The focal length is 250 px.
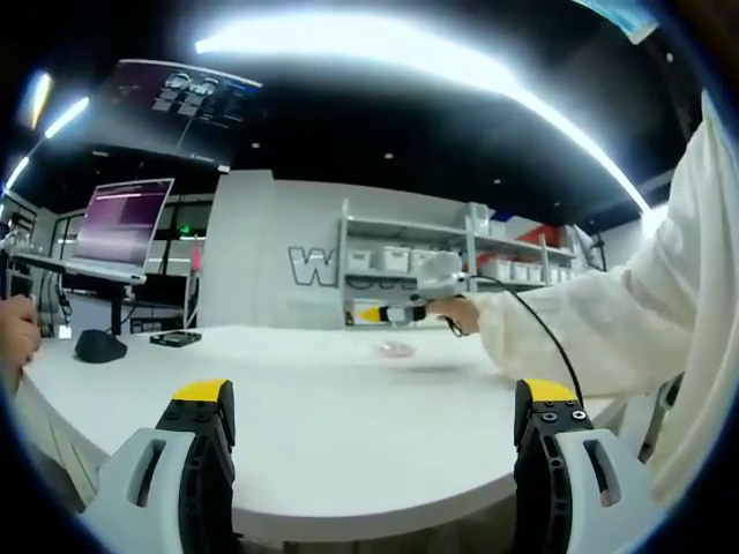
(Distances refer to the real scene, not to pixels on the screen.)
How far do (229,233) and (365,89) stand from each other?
2.534m

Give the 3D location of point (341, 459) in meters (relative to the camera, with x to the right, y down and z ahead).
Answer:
(-0.022, 0.117, 0.123)

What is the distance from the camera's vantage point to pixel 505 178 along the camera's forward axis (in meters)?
3.478

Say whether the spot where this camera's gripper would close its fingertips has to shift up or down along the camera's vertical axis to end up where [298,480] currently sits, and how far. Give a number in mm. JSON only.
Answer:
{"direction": "down", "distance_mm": 61}

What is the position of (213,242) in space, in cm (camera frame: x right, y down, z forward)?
(-222.1, -46.1, 280.9)

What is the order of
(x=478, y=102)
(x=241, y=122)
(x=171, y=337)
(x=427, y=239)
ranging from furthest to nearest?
(x=427, y=239) → (x=478, y=102) → (x=241, y=122) → (x=171, y=337)

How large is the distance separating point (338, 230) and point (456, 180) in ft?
6.840

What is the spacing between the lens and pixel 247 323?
2808mm

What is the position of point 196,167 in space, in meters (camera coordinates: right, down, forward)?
(-0.453, -0.276, 0.454)

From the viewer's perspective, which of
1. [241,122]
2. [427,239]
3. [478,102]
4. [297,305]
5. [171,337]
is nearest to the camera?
[171,337]

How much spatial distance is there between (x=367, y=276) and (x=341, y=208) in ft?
4.154

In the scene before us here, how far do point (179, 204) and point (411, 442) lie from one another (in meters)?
4.731

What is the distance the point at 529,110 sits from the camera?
207.6 cm

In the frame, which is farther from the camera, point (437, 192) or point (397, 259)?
point (437, 192)

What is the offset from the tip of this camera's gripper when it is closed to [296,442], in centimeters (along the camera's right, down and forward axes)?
(-5.4, 6.7, 1.4)

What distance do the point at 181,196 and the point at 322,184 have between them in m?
2.566

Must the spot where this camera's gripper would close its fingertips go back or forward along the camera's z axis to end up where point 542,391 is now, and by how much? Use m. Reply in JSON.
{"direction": "back", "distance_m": 0.043}

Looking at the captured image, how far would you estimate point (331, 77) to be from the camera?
1.947 meters

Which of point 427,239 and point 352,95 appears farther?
point 427,239

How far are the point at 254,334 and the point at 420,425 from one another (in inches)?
32.08

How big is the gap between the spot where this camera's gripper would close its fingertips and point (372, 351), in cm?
51.2

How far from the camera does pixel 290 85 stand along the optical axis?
77.67 inches

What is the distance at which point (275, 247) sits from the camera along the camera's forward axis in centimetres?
319.0

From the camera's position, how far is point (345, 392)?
0.878 feet

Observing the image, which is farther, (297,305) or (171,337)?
(297,305)

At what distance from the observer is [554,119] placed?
177.6 cm

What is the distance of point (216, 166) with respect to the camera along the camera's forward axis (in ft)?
1.577
